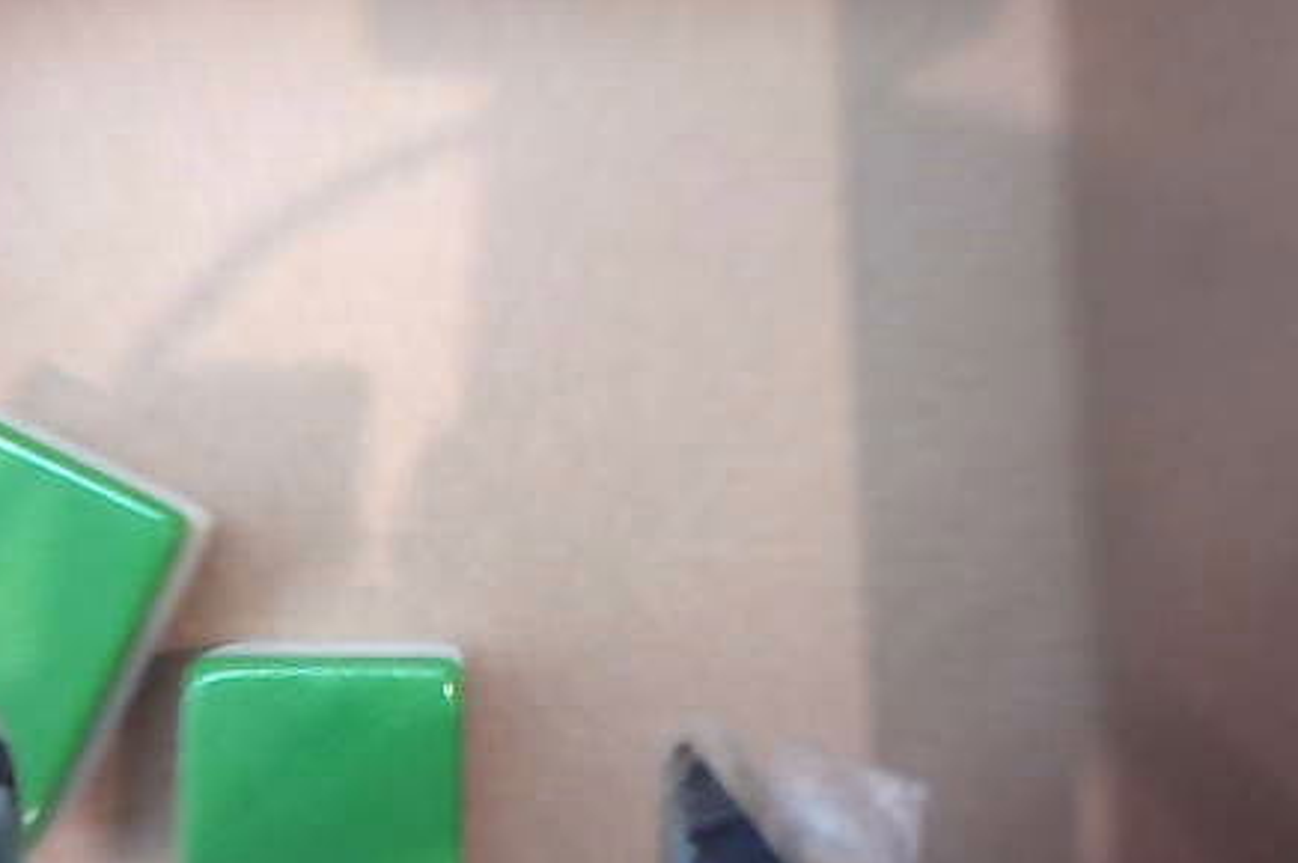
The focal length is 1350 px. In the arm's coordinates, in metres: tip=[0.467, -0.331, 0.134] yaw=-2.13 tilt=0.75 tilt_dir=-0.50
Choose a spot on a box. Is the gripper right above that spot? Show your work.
Box: pixel (680, 284)
Going straight down, the gripper lands at: (411, 717)
Gap right in the picture: about 0.033 m
Gap up in the picture: about 0.055 m
Picture right, in the arm's axes = (cos(yaw), sin(yaw)) = (cos(-2.13), sin(-2.13)) = (-0.531, -0.848)
Picture up, in the arm's axes = (-sin(yaw), cos(yaw)) = (0.848, -0.531)
Move = gap right * picture right + gap up * picture up = 0.033 * (-0.531, -0.848) + 0.055 * (0.848, -0.531) = (0.029, -0.057) m
Target = tip + move = (0.467, -0.331) + (0.029, -0.057) = (0.496, -0.388) m
Length of the move = sqrt(0.029^2 + (-0.057)^2) = 0.064 m
Lined up (within 0.02 m)? 0.064 >= 0.02, so no
